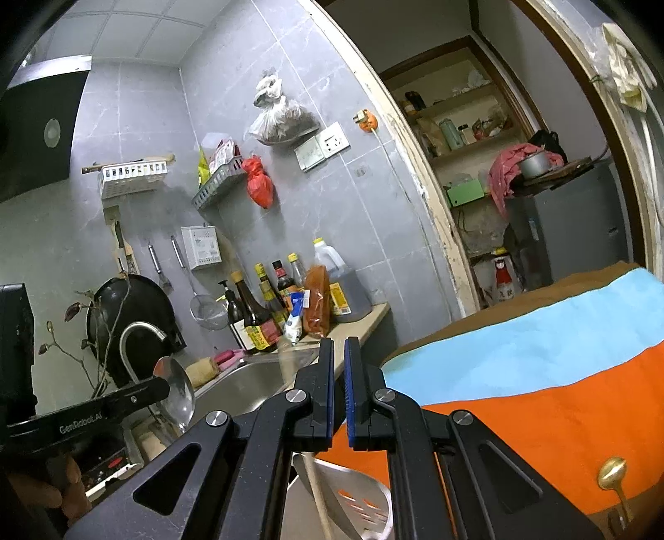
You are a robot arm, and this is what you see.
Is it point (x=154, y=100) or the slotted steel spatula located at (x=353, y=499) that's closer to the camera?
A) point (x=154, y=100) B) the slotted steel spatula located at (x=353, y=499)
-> B) the slotted steel spatula located at (x=353, y=499)
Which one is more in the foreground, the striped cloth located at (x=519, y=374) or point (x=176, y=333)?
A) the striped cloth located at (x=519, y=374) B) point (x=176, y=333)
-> A) the striped cloth located at (x=519, y=374)
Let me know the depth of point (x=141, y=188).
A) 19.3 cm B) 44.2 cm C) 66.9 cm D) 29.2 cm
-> C) 66.9 cm
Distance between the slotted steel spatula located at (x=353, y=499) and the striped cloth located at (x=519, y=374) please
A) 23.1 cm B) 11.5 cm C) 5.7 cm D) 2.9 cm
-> A) 23.1 cm
